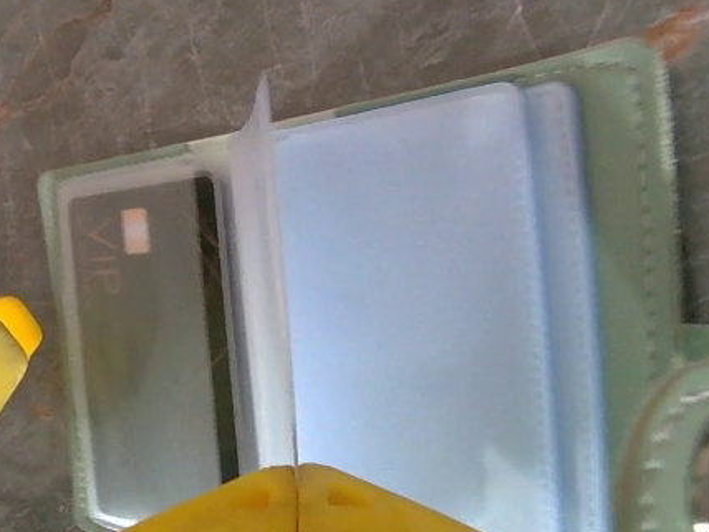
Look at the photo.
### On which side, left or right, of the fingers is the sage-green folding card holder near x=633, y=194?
right

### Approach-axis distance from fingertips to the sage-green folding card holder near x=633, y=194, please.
21 millimetres

